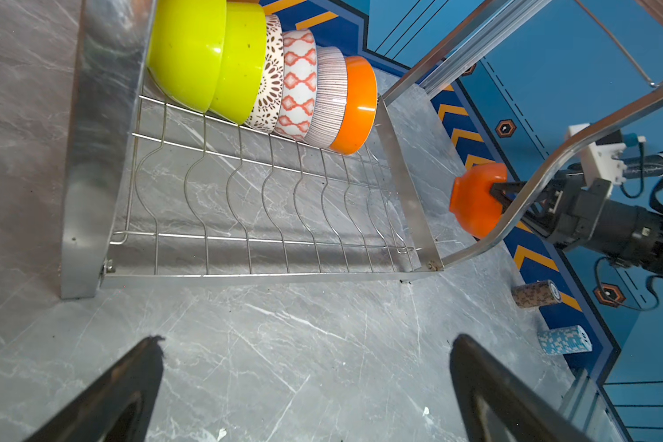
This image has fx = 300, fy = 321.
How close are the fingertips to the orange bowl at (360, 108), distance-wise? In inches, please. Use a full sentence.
The orange bowl at (360, 108) sits 10.9 inches from the gripper's fingertips.
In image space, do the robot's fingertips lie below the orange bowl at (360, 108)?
Yes.
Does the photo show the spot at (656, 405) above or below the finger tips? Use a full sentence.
The spot at (656, 405) appears below the finger tips in the photo.
